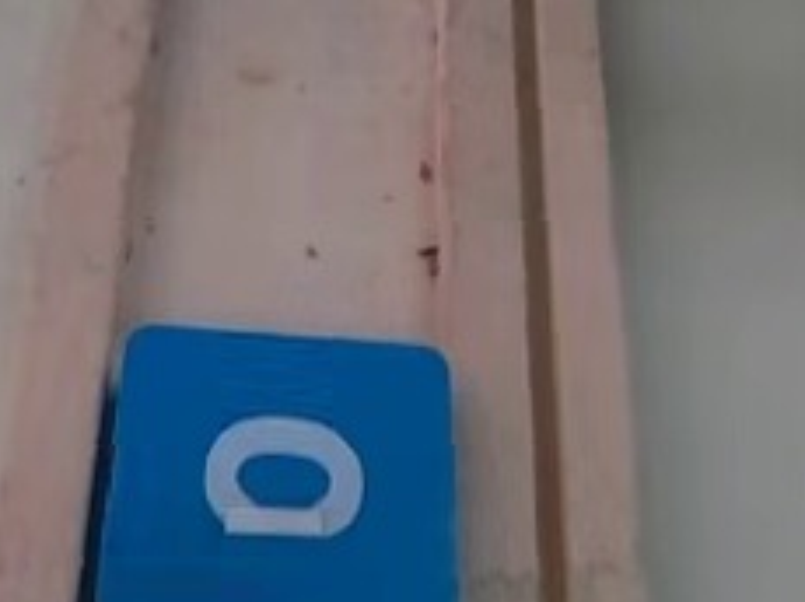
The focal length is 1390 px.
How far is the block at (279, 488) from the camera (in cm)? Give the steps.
Physical span ≈ 3.0 cm
Edges: (111, 475), (453, 503)
Span in the image = √((453 - 111)² + (503 - 475)²) = 343 px
Distance from the camera = focal length · physical span / span in the image = 1390 · 3.0 / 343 = 12.2 cm
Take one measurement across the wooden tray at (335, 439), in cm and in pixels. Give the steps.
Physical span ≈ 5.9 cm
Edges: (4, 434), (631, 445)
Span in the image = √((631 - 4)² + (445 - 434)²) = 627 px
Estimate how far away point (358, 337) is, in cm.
13.8
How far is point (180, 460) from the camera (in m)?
0.122
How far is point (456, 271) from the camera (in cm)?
14.1
